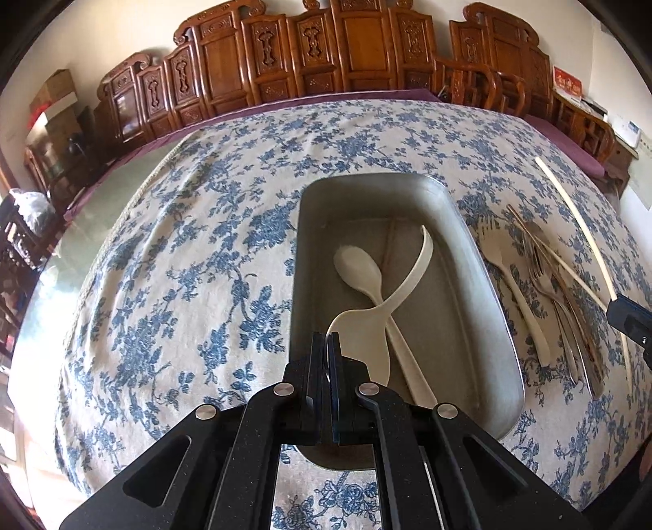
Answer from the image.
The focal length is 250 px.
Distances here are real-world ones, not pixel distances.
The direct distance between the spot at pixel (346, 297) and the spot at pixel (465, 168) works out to twenty-seven centimetres.
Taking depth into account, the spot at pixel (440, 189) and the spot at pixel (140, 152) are one hundred fifty centimetres apart.
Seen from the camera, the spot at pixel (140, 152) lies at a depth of ninety-seven centimetres.
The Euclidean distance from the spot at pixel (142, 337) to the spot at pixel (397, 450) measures twenty-four centimetres.
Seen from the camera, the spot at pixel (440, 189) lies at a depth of nineteen centimetres.
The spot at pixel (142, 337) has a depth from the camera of nineteen centimetres.
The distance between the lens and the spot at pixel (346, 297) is nineteen centimetres.
